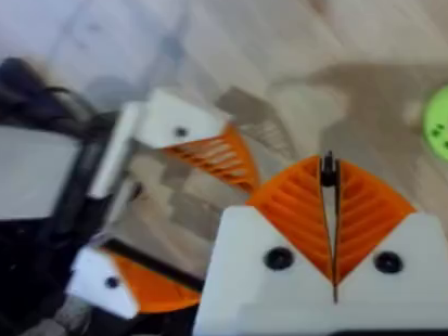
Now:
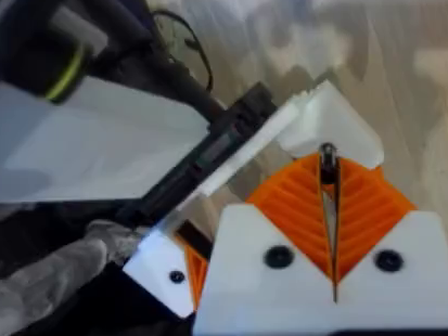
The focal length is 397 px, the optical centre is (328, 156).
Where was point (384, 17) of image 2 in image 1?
[244, 39]
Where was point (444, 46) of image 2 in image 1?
[300, 43]
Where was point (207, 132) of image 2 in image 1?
[77, 148]
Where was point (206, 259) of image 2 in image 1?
[126, 264]
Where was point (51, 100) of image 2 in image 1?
out of view
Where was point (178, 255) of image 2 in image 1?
[99, 266]
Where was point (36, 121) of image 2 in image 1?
out of view
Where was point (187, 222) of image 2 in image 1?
[106, 242]
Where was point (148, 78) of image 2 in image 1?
[22, 127]
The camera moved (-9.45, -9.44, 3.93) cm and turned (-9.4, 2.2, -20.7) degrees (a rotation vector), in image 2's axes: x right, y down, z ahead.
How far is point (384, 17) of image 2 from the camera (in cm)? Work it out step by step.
In image 1: (244, 39)
Lens distortion: small
Without the rotation = (244, 39) rotated by (9.4, -2.2, 20.7) degrees = (285, -63)
Parallax in x = 285 - 384 = -99 px
Pixels from centre = 285 - 328 = -43 px
Depth = (focal length * move right - pixels from centre * move ahead) / parallax = (397 * (-9.45) - (-43) * 3.93) / (-99) = (-3751.65 - (-168.99)) / (-99) = -3582.66 / (-99) = 36.2 cm
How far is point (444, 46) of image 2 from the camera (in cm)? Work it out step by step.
In image 1: (300, 43)
Lens distortion: small
Without the rotation = (300, 43) rotated by (9.4, -2.2, 20.7) degrees = (339, -36)
Parallax in x = 339 - 444 = -105 px
Pixels from centre = 339 - 328 = 11 px
Depth = (focal length * move right - pixels from centre * move ahead) / parallax = (397 * (-9.45) - 11 * 3.93) / (-105) = (-3751.65 - 43.23) / (-105) = -3794.88 / (-105) = 36.1 cm
